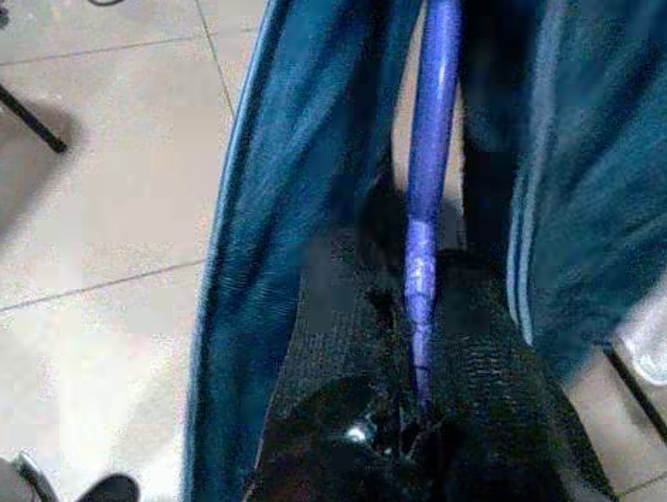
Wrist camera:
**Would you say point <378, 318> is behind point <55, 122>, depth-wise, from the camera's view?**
No.

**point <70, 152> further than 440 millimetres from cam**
Yes.

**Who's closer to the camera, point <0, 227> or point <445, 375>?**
Point <445, 375>.

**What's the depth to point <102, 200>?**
Around 963 millimetres.

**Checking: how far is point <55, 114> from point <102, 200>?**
Around 219 millimetres.

